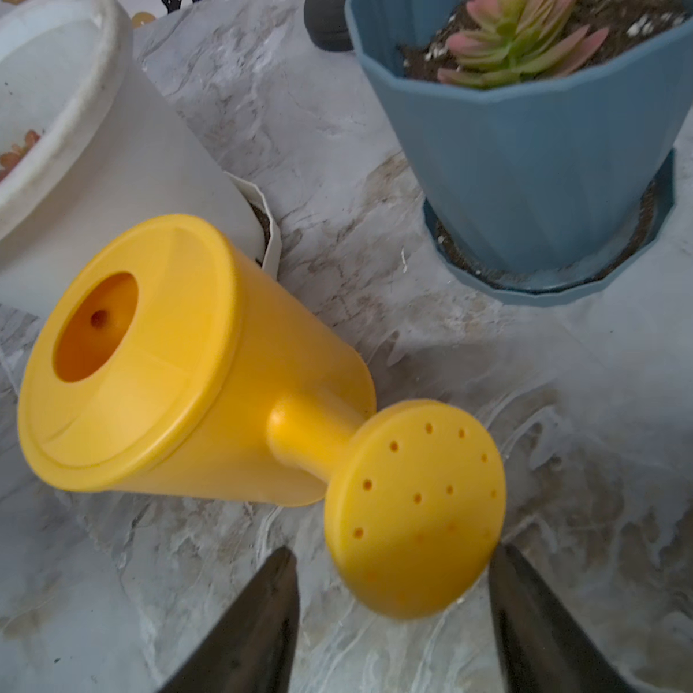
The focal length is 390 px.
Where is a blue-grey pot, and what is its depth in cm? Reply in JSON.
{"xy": [537, 160], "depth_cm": 12.9}
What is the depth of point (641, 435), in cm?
18.1
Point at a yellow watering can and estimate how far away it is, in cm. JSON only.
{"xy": [194, 388], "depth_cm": 11.1}
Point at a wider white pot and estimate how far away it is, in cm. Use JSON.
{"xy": [118, 164], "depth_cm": 17.6}
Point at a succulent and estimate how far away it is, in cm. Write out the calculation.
Location: (514, 49)
Edge pixels: (446, 44), (602, 44)
Span in pixels = 602 - 446 = 156 px
Real span ≈ 6.3 cm
Distance from the camera = focal length × real span / span in pixels = 390 × 6.3 / 156 = 15.8 cm
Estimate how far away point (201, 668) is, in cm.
6.0
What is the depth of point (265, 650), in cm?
7.3
